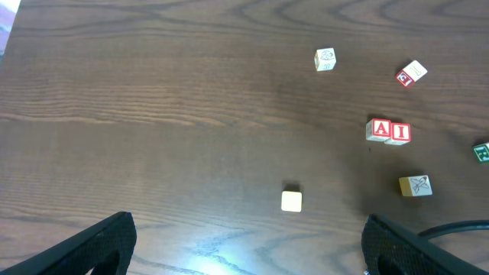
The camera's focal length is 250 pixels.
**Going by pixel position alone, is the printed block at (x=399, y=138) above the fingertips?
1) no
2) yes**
2)

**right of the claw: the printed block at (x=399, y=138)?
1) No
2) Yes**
2)

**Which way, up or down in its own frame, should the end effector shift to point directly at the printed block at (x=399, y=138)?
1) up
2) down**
2)

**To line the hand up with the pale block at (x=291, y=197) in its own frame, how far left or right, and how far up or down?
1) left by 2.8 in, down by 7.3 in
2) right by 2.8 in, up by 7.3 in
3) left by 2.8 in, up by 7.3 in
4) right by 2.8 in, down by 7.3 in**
4)

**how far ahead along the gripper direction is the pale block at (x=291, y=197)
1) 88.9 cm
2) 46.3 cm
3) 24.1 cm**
3)

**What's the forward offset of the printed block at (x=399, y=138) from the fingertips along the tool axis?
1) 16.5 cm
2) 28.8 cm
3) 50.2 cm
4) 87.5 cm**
2)

